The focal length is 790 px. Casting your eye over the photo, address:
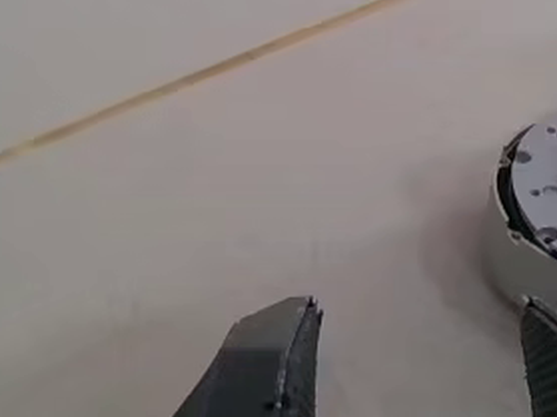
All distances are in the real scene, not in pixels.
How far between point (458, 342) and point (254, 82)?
0.495ft

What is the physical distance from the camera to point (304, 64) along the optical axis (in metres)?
0.334

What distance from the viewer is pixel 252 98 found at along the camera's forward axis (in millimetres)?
317

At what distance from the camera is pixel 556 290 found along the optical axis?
21.3 cm

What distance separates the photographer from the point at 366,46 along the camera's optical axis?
34.3 cm

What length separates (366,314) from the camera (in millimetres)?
231

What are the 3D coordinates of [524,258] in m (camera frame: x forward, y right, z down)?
(0.219, 0.071, 0.014)

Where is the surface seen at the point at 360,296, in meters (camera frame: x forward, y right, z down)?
(0.236, 0.025, 0.027)

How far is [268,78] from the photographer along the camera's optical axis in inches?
12.89

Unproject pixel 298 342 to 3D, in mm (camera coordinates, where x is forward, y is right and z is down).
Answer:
(79, 2, 14)

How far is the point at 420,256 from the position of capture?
9.75 inches

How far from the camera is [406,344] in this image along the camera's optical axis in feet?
0.726

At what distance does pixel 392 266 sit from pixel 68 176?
122 millimetres

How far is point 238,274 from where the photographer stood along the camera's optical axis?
24.6 cm
